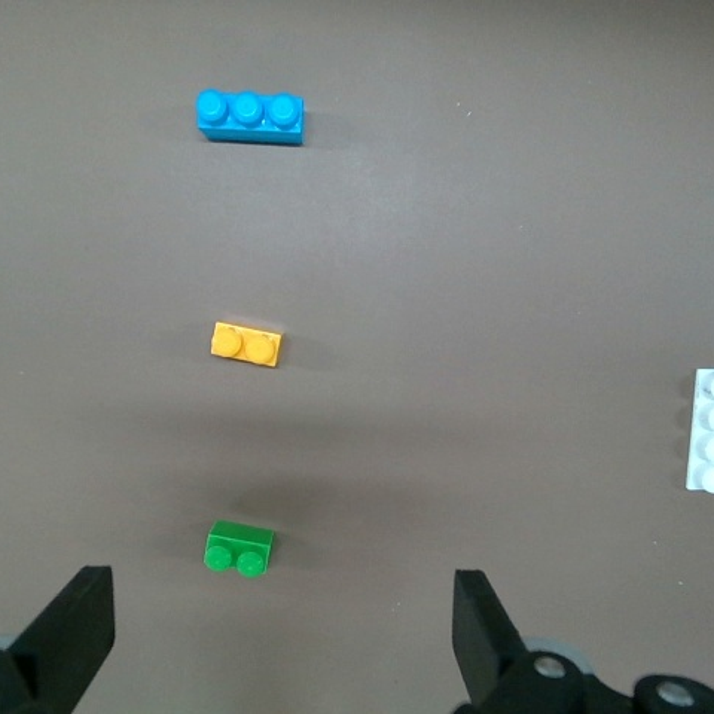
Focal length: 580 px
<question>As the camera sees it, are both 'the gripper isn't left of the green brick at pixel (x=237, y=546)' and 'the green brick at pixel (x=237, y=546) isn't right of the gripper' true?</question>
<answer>Yes</answer>
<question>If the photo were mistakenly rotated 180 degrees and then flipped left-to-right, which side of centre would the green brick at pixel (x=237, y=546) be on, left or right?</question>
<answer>Left</answer>
